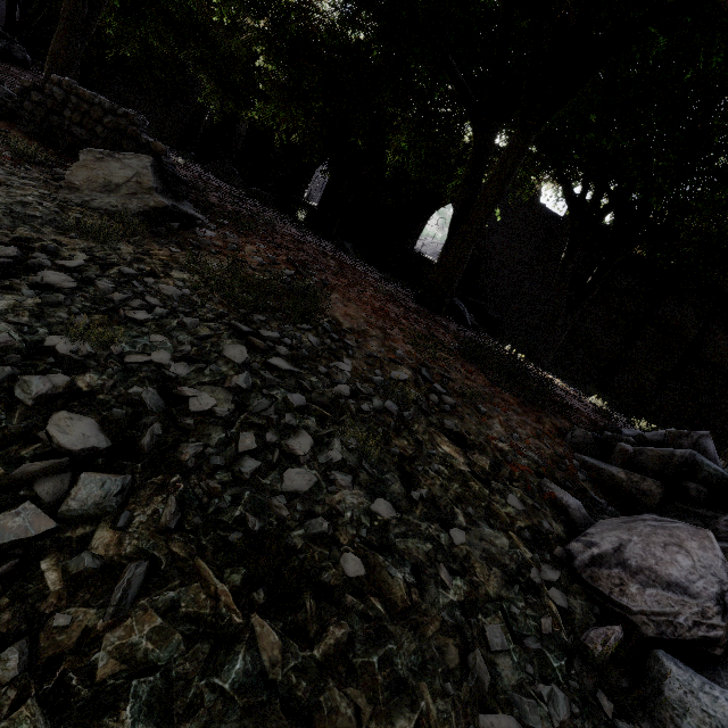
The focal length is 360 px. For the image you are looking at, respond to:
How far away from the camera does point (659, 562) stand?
7.28 feet

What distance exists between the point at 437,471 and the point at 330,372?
3.92 ft

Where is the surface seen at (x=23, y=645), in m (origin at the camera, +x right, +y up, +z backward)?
(-1.01, -0.83, -1.08)

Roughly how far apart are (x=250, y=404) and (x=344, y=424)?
2.09ft

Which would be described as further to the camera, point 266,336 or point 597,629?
point 266,336

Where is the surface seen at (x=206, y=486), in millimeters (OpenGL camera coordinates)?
(-762, -591, -1760)

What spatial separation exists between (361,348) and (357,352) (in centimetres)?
10

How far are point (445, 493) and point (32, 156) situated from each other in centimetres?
593

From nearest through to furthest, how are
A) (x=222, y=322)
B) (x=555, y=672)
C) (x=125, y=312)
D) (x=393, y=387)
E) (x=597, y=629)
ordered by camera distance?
(x=555, y=672)
(x=597, y=629)
(x=125, y=312)
(x=222, y=322)
(x=393, y=387)

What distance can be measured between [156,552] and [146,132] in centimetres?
579

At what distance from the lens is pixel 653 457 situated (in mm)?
3680

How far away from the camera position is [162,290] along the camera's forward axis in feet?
10.2

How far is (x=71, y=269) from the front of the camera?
2.88 m

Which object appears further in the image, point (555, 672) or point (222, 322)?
point (222, 322)

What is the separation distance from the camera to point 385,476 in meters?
2.38

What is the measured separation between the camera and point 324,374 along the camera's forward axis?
307cm

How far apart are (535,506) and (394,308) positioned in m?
3.22

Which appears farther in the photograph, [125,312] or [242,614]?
[125,312]

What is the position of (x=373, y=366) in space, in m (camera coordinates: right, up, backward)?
(0.09, -0.03, -3.54)

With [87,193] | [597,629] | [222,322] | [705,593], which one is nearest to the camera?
[597,629]

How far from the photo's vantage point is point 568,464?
137 inches

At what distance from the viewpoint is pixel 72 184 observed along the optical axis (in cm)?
409

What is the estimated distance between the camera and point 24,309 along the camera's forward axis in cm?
230
